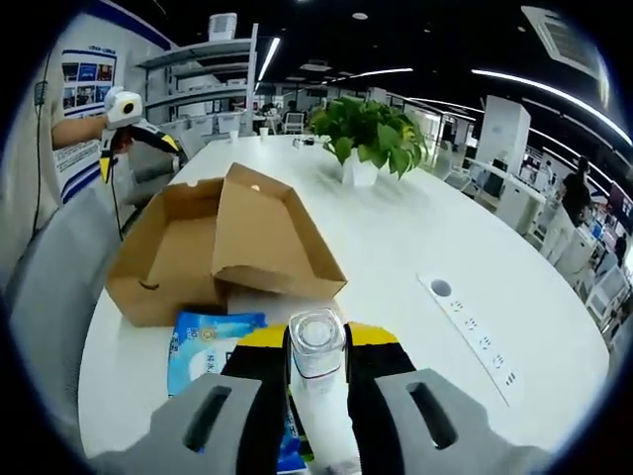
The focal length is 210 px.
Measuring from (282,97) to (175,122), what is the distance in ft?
15.66

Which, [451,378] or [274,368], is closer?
[274,368]

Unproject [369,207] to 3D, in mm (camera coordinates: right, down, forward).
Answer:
(135, -69, 532)

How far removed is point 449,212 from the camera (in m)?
0.56

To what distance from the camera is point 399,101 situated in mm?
5129

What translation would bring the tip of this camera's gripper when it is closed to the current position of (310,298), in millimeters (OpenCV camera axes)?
(-22, 34, 152)

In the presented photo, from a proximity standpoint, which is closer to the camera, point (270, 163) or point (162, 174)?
point (270, 163)

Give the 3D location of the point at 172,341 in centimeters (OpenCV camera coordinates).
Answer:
(-15.2, 11.3, 15.7)

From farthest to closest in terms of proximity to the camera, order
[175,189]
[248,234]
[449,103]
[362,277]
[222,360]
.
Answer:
[449,103] → [175,189] → [362,277] → [248,234] → [222,360]

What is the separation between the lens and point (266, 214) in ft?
1.24

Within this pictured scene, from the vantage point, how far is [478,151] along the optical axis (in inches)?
147.84

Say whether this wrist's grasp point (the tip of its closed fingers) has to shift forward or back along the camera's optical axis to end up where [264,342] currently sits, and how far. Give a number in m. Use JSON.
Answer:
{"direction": "back", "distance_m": 0.042}

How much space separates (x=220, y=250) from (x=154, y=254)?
20.9 centimetres

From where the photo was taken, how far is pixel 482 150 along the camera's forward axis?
363.0 cm

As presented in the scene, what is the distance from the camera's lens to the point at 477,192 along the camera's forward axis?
114.25 inches

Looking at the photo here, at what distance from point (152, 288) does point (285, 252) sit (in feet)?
0.65

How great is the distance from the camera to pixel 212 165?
79.5 centimetres

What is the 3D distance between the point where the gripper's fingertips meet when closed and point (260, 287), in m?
0.11

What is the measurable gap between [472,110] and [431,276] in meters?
6.40

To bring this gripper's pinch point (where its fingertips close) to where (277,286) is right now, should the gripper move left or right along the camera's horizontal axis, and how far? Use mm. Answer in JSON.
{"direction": "left", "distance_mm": 54}

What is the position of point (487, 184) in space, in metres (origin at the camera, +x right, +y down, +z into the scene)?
(3.566, -1.037, 3.224)

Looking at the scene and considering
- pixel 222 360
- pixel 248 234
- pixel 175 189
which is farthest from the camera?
pixel 175 189

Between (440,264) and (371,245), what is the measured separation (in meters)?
0.15

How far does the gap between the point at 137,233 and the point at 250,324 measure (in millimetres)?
245

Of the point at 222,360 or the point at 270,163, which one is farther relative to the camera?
the point at 270,163

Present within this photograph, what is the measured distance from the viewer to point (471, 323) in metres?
0.24

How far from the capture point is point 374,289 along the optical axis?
0.30m
